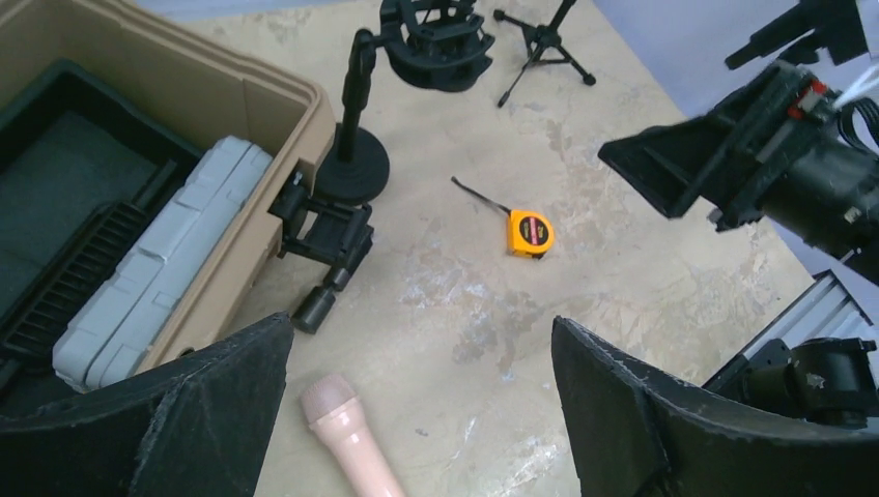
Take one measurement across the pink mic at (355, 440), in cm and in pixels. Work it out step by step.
Physical size ≈ 3.7 cm
Edge pixels: (330, 453), (371, 433)
Size in the image = √((371 - 330)² + (453 - 433)²) = 46 px
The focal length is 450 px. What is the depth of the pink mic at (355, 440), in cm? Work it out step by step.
Depth = focal length · physical size / size in the image = 450 · 3.7 / 46 = 36.2 cm
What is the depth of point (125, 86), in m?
0.378
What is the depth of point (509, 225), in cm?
54.7
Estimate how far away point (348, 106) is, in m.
0.425
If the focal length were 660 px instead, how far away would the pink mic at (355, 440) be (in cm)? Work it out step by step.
Depth = focal length · physical size / size in the image = 660 · 3.7 / 46 = 53.1 cm
